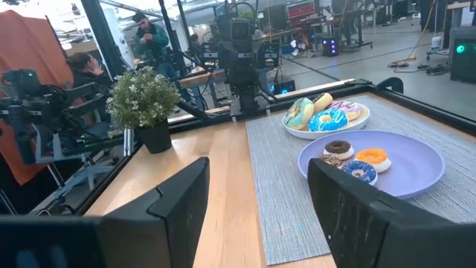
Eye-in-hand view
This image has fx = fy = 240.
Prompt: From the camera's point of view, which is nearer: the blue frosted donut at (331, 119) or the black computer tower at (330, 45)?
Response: The blue frosted donut.

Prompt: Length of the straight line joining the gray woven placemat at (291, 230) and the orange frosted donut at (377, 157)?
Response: 17.9cm.

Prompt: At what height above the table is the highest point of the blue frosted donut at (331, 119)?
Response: 3.9cm.

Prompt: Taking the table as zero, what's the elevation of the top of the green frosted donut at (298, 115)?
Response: 6.0cm.

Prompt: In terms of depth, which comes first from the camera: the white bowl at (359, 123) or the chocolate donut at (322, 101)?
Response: The white bowl.

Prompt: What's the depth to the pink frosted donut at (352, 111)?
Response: 54.9cm.

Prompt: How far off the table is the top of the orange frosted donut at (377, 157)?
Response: 2.4cm.

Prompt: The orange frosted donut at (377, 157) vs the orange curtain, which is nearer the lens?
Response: The orange frosted donut.

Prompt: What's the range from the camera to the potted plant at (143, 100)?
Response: 58.5cm.

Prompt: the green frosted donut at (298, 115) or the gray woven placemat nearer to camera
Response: The gray woven placemat.

